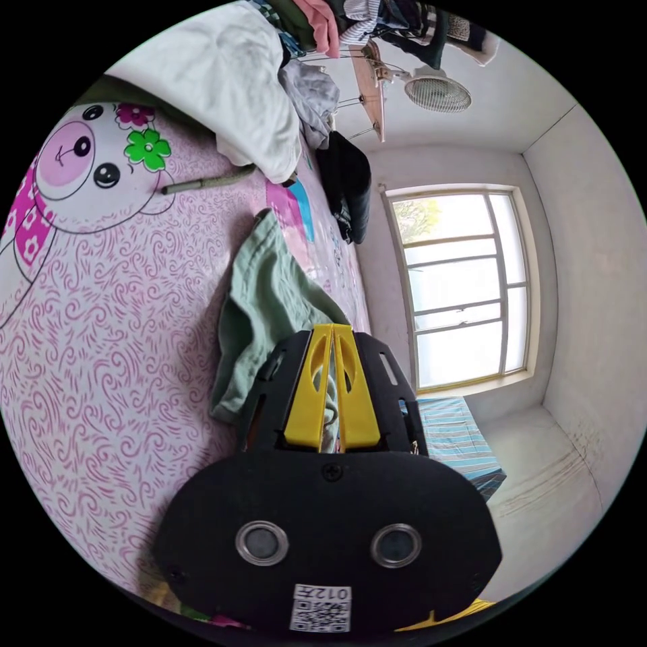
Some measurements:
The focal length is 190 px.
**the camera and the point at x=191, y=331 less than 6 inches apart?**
Yes

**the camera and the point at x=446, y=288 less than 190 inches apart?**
Yes

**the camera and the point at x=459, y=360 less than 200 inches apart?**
Yes

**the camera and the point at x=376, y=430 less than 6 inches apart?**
Yes

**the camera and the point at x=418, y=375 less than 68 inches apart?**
No

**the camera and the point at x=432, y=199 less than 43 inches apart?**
No

